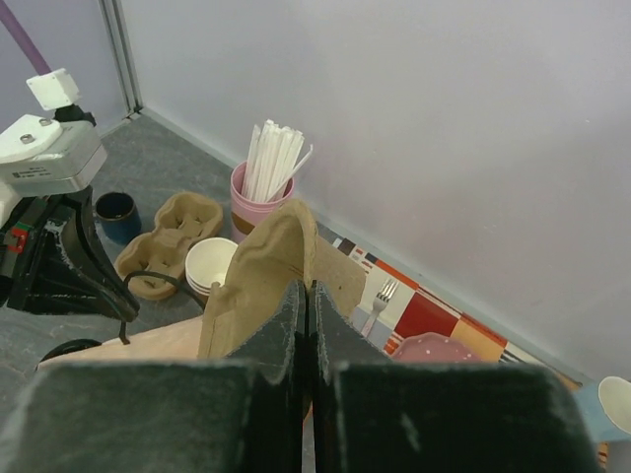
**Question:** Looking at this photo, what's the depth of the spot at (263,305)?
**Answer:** From the lens, the spot at (263,305) is about 0.216 meters away.

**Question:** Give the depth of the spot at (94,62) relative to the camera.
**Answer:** Relative to the camera, the spot at (94,62) sits at a depth of 0.814 meters.

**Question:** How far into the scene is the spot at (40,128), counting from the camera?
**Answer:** The distance from the camera to the spot at (40,128) is 0.209 meters.

